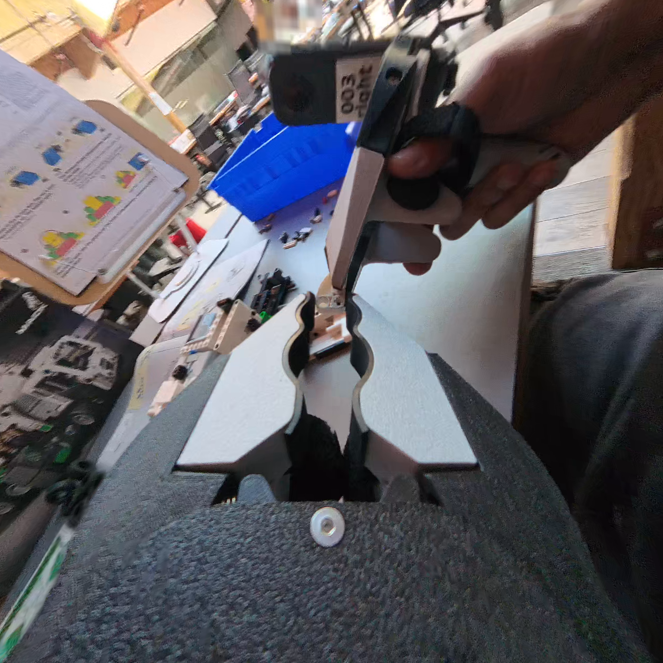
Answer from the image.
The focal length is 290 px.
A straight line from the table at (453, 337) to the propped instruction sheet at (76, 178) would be 25.8 inches long.
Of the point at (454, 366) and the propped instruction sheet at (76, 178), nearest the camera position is the point at (454, 366).
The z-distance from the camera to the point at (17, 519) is 14.7 inches.
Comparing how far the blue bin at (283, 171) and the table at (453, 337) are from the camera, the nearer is the table.
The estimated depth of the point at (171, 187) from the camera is 21.0 inches.
